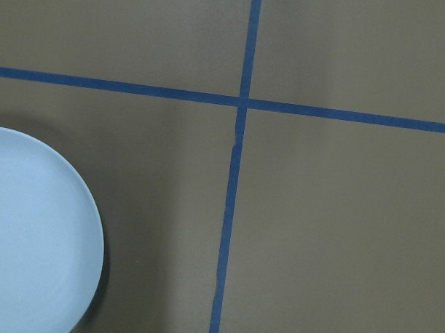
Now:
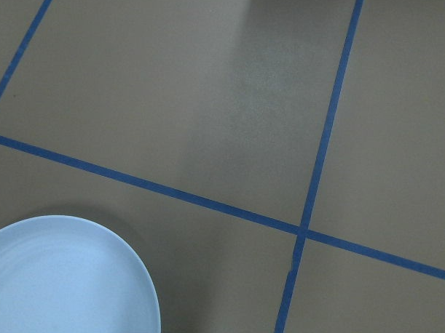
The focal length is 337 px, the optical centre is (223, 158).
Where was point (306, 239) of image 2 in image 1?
[248, 109]
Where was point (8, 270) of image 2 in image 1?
out of view
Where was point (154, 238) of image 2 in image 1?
[82, 137]
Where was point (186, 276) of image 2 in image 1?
[125, 169]
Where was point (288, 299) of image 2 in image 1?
[236, 173]
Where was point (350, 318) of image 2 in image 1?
[302, 182]
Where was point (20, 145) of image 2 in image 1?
out of view
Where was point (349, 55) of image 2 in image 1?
out of view
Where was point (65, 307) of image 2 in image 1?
[5, 221]
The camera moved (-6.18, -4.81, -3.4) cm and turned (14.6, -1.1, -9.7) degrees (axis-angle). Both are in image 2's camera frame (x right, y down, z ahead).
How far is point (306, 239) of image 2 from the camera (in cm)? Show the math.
Match in image 1: (248, 109)
Lens distortion: small
Without the rotation = (248, 109) rotated by (-14.6, 1.1, 9.7) degrees = (255, 200)
Parallax in x = 255 − 306 = -51 px
Pixels from centre = 255 − 223 = 32 px
Depth = (focal length × move right − pixels from centre × move ahead) / parallax = (337 × (-6.18) − 32 × (-3.4)) / (-51) = (-2082.66 − (-108.8)) / (-51) = -1973.86 / (-51) = 38.7 cm
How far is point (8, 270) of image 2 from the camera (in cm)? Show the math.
Match in image 1: out of view, so can't triangulate
Depth ≈ 35.8 cm
